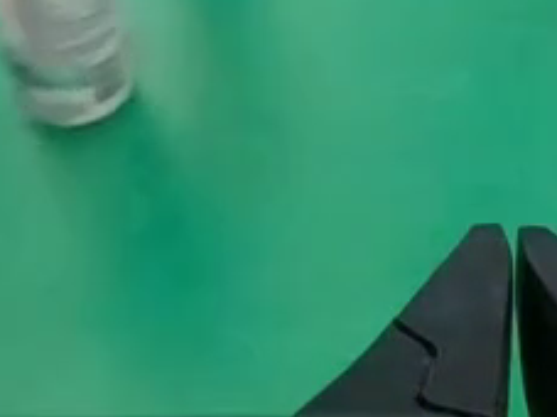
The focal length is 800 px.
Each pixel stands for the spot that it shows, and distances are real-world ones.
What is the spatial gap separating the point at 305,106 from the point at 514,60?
0.411 ft

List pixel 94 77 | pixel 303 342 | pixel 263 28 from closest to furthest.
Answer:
pixel 303 342 < pixel 94 77 < pixel 263 28

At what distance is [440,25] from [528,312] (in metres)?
0.398

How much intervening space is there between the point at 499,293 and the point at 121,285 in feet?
1.047

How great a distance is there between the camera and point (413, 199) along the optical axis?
39.8 centimetres

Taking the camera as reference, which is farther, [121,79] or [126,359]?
[121,79]

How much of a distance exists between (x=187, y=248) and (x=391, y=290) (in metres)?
0.098

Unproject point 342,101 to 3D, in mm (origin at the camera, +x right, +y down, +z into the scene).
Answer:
(35, -58, 433)

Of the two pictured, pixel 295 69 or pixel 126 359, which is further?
pixel 295 69

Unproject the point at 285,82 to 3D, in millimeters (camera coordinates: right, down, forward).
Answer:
(5, -70, 442)

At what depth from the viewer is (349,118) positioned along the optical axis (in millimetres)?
427

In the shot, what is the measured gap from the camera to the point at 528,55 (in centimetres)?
44.5

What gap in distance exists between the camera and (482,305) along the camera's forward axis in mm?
78

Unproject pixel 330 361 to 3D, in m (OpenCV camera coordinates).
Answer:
(0.024, 0.066, 0.358)

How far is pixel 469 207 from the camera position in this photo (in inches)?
15.50

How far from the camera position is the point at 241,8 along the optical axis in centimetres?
47.3

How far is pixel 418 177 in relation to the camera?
405 millimetres

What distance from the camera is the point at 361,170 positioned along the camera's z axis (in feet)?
1.343

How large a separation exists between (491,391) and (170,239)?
0.340m

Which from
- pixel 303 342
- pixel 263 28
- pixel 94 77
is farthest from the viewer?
pixel 263 28

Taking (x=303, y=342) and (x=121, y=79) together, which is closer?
(x=303, y=342)

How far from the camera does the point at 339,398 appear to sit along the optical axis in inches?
2.52

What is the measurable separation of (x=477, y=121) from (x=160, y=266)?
0.178 metres
